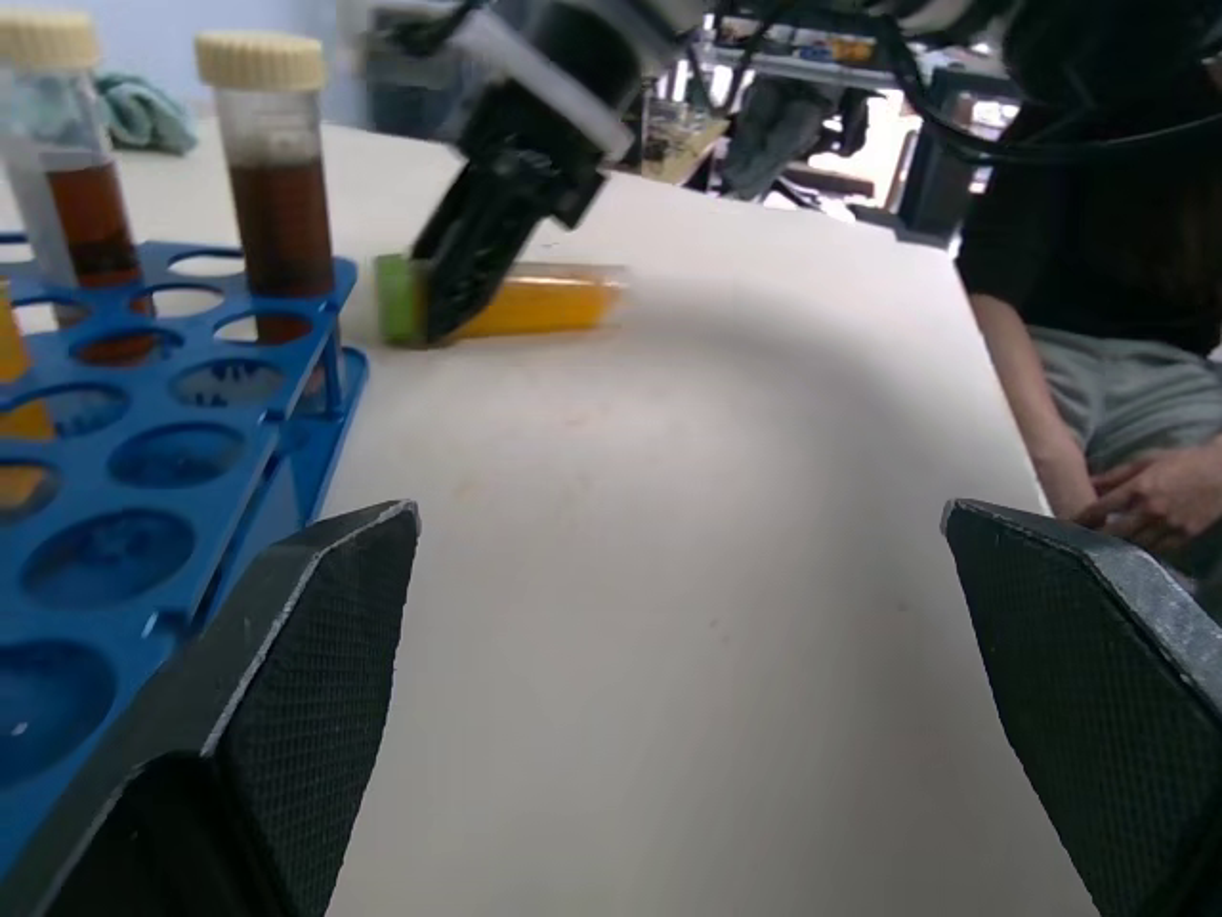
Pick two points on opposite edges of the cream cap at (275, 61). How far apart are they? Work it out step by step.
Actual size ≈ 3.4 cm
Opposite edges: (197, 61), (323, 61)
Size in pixels = 323 - 197 = 126 px
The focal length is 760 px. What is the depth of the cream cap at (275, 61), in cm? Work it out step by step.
Depth = focal length * actual size / size in pixels = 760 * 3.4 / 126 = 20.5 cm
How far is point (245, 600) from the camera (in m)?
0.07
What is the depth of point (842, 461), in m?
0.29
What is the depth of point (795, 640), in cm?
20.3
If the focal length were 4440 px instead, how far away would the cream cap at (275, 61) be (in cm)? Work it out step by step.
Depth = focal length * actual size / size in pixels = 4440 * 3.4 / 126 = 119.8 cm
